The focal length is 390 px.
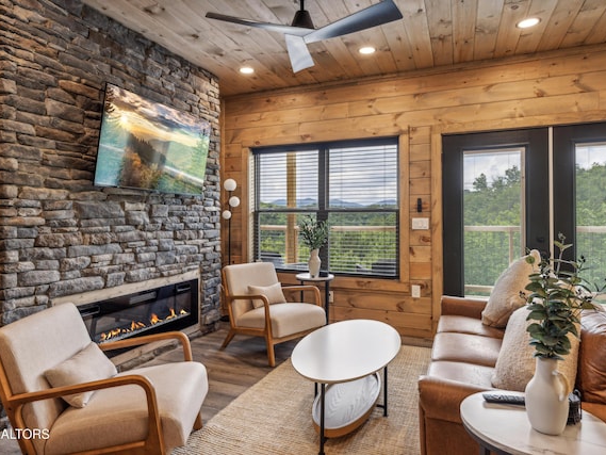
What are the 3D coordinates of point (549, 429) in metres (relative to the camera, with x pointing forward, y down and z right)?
(1.34, 0.68, 0.83)

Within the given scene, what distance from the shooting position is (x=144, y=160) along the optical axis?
10.8 feet

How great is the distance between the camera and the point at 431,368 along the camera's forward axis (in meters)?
2.24

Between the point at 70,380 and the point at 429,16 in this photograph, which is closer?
the point at 70,380

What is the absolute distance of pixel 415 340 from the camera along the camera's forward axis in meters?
4.19

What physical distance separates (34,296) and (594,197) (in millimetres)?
4678

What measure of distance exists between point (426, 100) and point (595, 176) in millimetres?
1730

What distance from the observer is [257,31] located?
3358mm

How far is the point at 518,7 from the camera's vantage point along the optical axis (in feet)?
9.86

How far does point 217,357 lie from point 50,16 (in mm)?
3016

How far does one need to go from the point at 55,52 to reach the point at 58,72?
14cm

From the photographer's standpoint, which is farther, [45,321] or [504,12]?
[504,12]

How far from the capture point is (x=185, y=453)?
2.13 metres

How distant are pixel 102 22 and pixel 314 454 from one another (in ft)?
11.3

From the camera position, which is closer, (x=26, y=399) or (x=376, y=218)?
(x=26, y=399)

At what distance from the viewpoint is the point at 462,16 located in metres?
3.13

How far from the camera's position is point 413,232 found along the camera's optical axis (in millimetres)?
4256

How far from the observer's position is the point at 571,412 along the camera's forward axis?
140cm

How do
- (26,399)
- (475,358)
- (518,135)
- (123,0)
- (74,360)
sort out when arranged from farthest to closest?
(518,135) > (123,0) > (475,358) > (74,360) > (26,399)

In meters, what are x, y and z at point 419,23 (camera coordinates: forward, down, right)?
(3.25, -1.69, 0.96)

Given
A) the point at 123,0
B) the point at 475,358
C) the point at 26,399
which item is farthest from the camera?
the point at 123,0

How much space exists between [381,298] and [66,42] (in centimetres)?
375

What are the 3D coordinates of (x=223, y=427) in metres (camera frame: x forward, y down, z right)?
(2.41, 1.24, -0.50)
